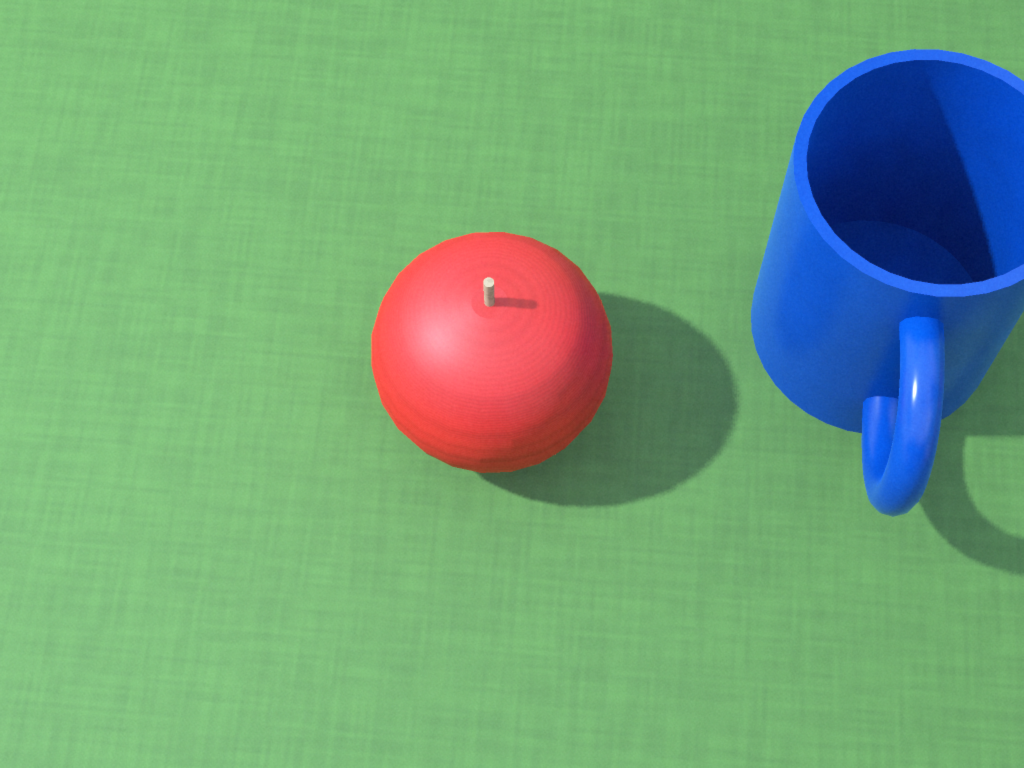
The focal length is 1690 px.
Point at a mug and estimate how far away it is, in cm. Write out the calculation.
Location: (913, 214)
Edges: (853, 431), (955, 52)
Apparent size = √((955 − 853)² + (431 − 52)²) = 392 px
Real size ≈ 10.2 cm
Depth = focal length × real size / apparent size = 1690 × 10.2 / 392 = 44.0 cm
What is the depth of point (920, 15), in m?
0.498
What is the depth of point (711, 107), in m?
0.486
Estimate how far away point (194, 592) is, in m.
0.429
